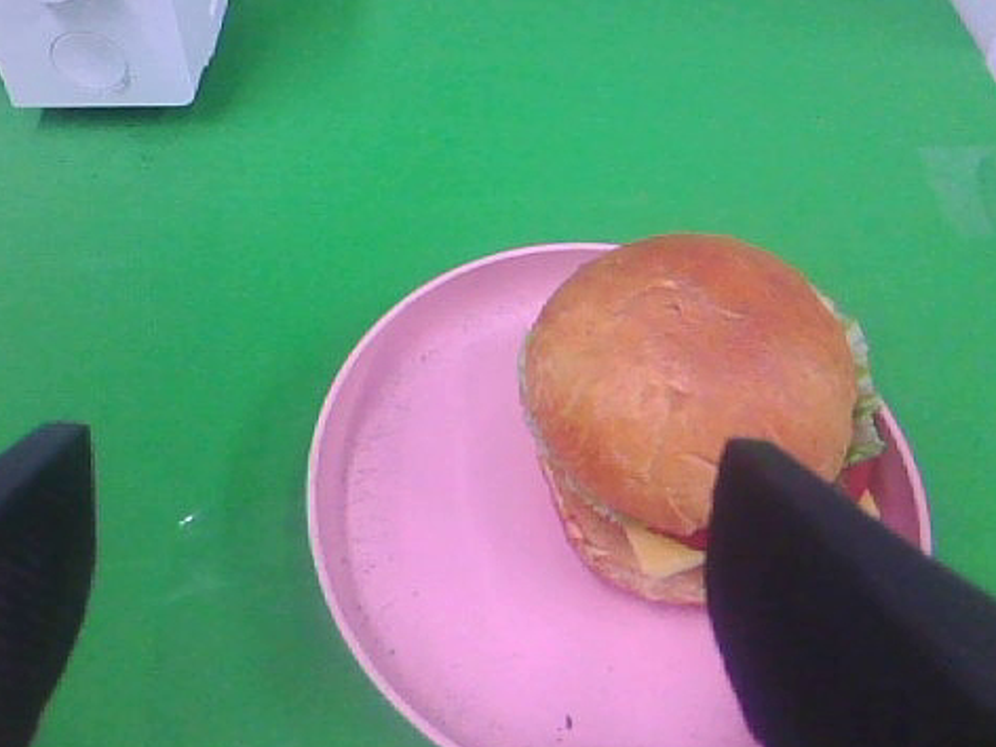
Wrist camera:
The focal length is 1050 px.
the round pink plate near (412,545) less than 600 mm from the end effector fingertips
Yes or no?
Yes

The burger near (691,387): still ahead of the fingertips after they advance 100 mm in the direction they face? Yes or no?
Yes

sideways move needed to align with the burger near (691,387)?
0.084 m right

